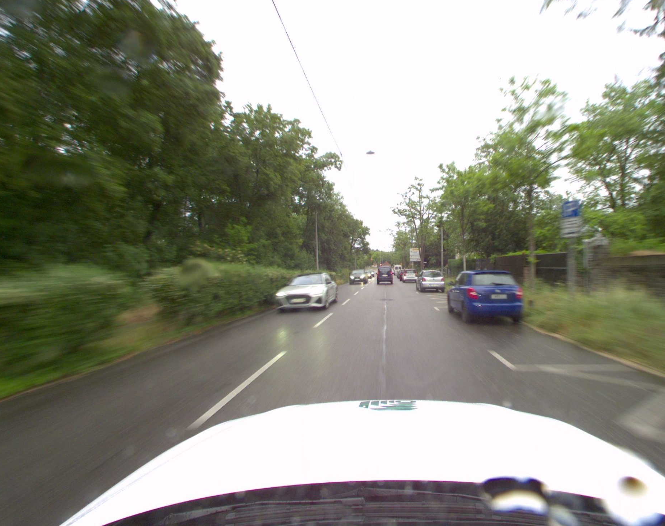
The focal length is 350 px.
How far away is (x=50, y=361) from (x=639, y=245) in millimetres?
16151

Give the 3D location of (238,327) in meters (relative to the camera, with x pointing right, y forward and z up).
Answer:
(-2.58, 10.44, -1.83)

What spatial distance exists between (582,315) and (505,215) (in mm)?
22530

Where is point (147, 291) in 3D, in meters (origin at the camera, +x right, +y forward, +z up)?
(-4.29, 9.02, -0.68)

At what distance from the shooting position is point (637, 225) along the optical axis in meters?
16.1

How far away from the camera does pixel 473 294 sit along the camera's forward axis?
9.13 metres

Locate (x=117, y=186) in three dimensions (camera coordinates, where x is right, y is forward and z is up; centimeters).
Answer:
(-779, 1429, 276)

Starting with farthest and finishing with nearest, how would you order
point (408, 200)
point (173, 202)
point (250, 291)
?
point (408, 200)
point (173, 202)
point (250, 291)

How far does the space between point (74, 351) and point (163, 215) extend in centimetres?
2065

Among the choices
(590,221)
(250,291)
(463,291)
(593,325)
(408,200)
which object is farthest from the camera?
(408,200)

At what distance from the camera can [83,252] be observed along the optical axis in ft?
62.1

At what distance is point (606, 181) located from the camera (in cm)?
2428

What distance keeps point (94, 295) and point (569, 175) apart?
12824mm

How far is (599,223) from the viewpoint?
53.9ft

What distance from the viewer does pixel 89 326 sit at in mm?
6593

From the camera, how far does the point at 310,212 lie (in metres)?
57.4

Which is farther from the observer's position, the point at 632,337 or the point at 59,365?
the point at 59,365

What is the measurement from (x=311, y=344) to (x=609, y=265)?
1137cm

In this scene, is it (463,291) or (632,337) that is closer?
(632,337)

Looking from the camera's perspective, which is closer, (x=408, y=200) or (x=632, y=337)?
(x=632, y=337)

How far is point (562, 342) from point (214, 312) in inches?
366

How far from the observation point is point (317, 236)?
53.3 metres

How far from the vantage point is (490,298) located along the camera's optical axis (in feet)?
29.3
